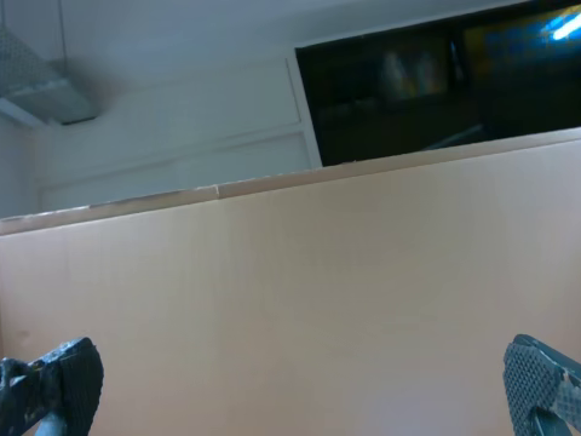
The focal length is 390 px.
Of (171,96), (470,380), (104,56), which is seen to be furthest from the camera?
(171,96)

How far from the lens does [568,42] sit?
229.8 centimetres

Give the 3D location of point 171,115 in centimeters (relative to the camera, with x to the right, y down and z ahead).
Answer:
(-70.3, -60.5, 234.9)

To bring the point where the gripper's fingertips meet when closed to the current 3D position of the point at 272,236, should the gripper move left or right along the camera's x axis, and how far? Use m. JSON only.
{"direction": "left", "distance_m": 0.040}

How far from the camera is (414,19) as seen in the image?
233.9cm

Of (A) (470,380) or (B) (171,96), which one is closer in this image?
(A) (470,380)

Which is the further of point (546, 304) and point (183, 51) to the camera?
point (183, 51)

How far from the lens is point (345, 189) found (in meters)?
0.880

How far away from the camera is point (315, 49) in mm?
2328

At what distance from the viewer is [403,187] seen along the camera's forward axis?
87.9cm

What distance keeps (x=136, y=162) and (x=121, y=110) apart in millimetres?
338

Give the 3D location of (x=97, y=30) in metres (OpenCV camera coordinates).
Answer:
(-1.044, -1.013, 2.153)

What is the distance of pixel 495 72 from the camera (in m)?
2.275

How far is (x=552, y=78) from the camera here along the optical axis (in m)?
2.263

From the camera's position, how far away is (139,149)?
2315mm

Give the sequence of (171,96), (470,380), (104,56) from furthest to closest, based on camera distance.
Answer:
(171,96)
(104,56)
(470,380)

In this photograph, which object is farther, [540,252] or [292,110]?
[292,110]

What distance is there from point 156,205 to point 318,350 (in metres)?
0.469

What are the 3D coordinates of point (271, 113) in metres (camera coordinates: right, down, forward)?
(-0.109, -0.623, 2.347)

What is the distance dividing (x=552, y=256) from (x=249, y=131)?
179.8 cm

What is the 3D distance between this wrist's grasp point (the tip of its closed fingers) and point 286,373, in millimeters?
765

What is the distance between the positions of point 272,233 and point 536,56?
91.12 inches

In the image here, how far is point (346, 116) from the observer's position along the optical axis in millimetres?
2254

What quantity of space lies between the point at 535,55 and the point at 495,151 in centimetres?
191.0

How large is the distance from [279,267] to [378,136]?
1.586m

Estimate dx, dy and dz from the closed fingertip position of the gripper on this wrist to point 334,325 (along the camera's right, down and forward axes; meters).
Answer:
(0.091, 0.192, 0.729)

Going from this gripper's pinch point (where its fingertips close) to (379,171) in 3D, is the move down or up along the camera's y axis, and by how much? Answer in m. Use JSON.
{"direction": "up", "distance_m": 0.140}
